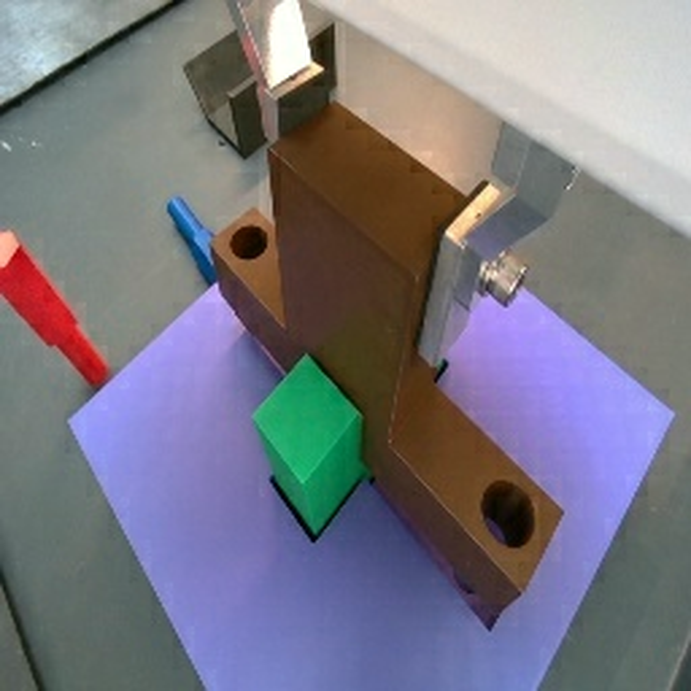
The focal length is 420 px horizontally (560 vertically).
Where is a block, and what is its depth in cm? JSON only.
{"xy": [311, 433], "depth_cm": 16.5}
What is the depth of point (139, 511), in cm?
20.9
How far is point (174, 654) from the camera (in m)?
0.231
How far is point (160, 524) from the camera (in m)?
0.206
